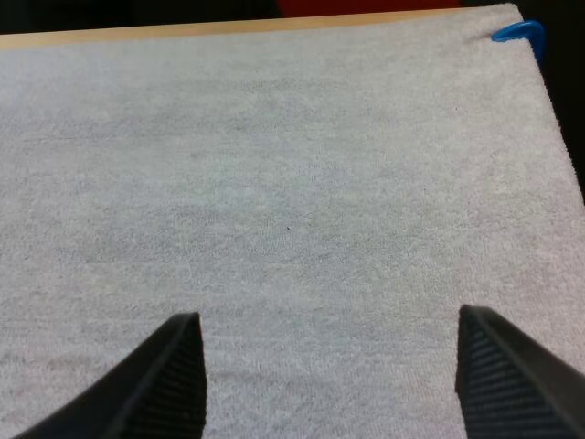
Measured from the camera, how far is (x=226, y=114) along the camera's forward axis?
562 millimetres

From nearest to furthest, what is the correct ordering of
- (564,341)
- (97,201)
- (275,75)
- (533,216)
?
(564,341) → (533,216) → (97,201) → (275,75)

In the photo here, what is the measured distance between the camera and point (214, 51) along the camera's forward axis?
2.146 feet

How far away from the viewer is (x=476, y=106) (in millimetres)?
521

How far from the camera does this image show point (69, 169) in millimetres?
537

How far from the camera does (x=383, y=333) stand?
0.36 metres

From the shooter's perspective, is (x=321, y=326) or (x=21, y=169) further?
(x=21, y=169)

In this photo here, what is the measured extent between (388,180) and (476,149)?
0.08 metres

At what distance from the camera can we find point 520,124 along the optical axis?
495 mm

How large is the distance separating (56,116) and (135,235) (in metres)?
0.23

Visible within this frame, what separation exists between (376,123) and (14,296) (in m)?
0.34

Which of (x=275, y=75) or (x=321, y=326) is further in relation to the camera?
(x=275, y=75)

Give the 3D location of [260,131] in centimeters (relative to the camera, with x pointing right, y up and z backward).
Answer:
(-3.7, 9.3, -53.5)

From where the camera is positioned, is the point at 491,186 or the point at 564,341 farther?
the point at 491,186

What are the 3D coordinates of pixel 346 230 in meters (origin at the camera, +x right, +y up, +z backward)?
(0.037, -0.002, -0.433)

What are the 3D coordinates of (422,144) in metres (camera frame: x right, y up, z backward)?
(0.109, 0.073, -0.492)

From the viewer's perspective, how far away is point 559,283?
0.38 m

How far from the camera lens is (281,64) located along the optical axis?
615 mm

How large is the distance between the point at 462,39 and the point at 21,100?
0.49 meters

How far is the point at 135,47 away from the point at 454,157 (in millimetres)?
425

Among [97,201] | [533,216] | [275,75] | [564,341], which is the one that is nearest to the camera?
[564,341]

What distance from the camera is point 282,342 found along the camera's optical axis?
0.37 metres

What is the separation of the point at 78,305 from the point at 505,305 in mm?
302
